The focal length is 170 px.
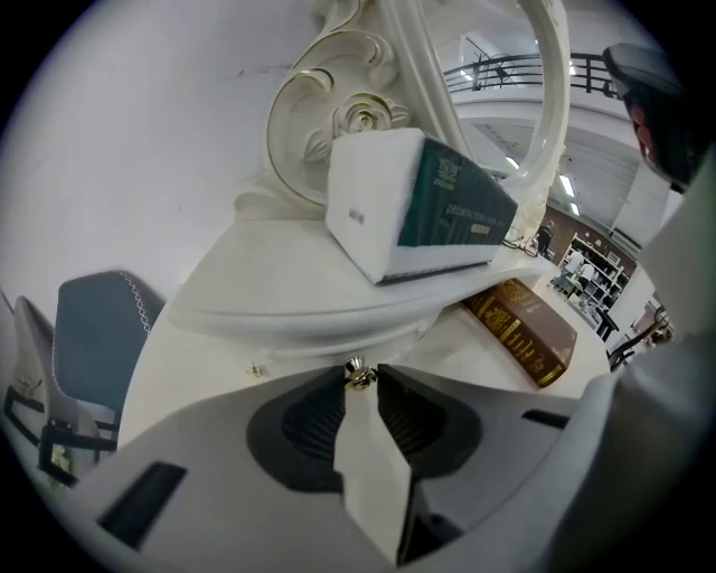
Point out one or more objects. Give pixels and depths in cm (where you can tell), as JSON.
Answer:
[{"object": "small gold drawer knob", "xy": [358, 374]}, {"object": "green box", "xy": [446, 213], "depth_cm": 7.6}]

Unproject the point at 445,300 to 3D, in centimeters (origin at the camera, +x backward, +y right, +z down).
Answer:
(-10.2, 5.6, 0.9)

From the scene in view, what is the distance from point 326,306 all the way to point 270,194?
0.453 feet

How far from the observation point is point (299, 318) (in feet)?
0.222

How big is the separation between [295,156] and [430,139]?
13.4cm

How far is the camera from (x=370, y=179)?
75mm

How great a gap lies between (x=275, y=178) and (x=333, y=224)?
3.13 inches

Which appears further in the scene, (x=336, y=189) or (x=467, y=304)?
(x=467, y=304)

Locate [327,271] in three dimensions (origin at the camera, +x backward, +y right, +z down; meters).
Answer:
(-0.096, -0.019, -0.009)

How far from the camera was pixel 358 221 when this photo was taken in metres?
0.092

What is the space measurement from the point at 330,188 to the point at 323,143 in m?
0.059

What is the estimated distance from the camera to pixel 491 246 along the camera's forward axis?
131mm

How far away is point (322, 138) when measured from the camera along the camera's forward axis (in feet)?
0.410

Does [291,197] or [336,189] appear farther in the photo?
[291,197]

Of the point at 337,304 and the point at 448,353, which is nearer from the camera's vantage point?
the point at 337,304

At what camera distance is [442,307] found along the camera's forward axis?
0.104m

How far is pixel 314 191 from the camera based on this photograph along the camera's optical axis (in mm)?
155

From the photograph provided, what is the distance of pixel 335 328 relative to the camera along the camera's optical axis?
7.2cm
